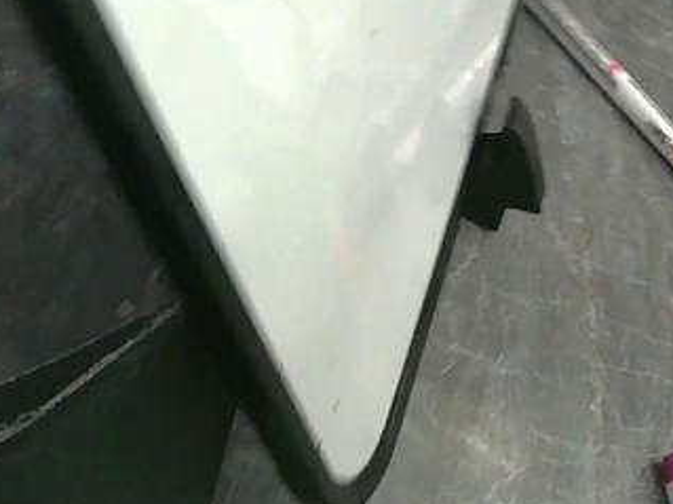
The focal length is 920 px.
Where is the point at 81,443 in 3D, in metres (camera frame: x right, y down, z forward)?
(-0.025, 0.019, 0.100)

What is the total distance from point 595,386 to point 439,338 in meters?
0.051

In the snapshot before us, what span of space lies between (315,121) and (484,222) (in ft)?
0.393

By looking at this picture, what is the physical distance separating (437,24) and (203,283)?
10.6cm

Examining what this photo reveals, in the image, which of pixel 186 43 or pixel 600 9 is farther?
pixel 600 9

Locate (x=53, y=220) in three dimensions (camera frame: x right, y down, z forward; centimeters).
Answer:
(-5.5, -0.7, 19.7)

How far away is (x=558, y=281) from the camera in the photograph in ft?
0.852

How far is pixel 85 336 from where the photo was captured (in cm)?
18.9

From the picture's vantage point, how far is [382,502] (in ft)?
0.656

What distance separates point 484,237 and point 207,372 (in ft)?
0.442

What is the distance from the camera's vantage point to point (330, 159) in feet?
0.485

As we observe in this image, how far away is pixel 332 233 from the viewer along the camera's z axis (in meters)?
0.150

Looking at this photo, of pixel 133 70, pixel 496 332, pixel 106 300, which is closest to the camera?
pixel 133 70

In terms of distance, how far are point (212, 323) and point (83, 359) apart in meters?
0.016

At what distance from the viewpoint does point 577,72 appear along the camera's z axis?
319mm

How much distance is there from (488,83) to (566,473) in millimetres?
106

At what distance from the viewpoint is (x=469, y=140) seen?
23.2 centimetres

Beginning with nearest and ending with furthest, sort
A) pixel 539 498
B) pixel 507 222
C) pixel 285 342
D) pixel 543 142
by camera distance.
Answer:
pixel 285 342, pixel 539 498, pixel 507 222, pixel 543 142

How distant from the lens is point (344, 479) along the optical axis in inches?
6.34

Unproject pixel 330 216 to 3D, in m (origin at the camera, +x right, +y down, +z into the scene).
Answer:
(0.000, -0.006, 0.149)

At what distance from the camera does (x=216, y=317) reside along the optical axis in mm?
124

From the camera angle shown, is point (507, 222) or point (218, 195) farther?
point (507, 222)

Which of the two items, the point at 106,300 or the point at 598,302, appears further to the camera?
the point at 598,302
